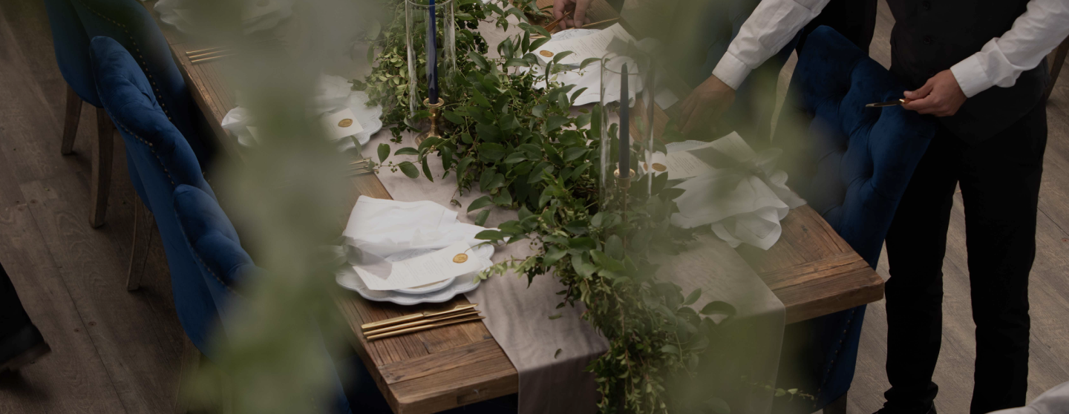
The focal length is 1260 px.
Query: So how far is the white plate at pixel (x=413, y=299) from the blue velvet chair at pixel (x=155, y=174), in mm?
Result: Around 668 millimetres, point to point.
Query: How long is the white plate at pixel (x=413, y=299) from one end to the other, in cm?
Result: Approximately 29.2 centimetres.
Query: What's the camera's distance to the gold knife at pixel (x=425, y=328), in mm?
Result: Estimated at 2573 millimetres.
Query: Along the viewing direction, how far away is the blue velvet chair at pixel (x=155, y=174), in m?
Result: The camera is 2.787 metres from the blue velvet chair at pixel (x=155, y=174).
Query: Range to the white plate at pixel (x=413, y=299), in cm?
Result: I'd say 261.4 centimetres.
